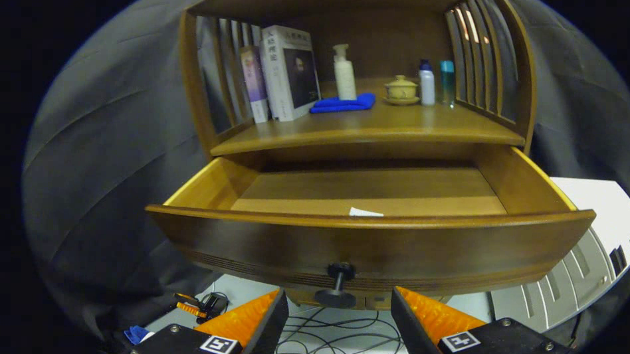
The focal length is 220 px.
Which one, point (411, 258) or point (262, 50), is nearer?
point (411, 258)

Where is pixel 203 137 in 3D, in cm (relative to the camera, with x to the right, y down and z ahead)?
(-20.1, -8.5, 35.1)

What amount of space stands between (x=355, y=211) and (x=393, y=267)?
0.165m

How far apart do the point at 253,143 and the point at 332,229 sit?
0.800 feet

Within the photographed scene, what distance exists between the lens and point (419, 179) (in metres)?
0.371

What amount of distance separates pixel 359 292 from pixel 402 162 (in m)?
0.329

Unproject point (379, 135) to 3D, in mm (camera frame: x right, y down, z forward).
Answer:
(84, -66, 279)

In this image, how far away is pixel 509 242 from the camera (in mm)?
116

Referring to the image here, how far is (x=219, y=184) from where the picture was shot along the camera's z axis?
1.217 ft

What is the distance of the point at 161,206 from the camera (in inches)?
9.35

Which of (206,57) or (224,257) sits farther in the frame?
(206,57)

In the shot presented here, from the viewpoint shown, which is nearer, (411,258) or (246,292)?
(411,258)

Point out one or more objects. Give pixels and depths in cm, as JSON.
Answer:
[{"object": "knob", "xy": [339, 276], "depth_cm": 17.4}, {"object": "drawer", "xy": [369, 246], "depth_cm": 15.4}, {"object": "countertop", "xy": [369, 127], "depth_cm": 30.9}]

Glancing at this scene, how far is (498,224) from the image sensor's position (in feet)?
0.367

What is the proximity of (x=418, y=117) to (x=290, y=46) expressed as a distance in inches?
12.90

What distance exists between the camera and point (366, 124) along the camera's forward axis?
0.330 metres

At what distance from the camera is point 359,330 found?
628mm

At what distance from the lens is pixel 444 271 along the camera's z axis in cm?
15.3
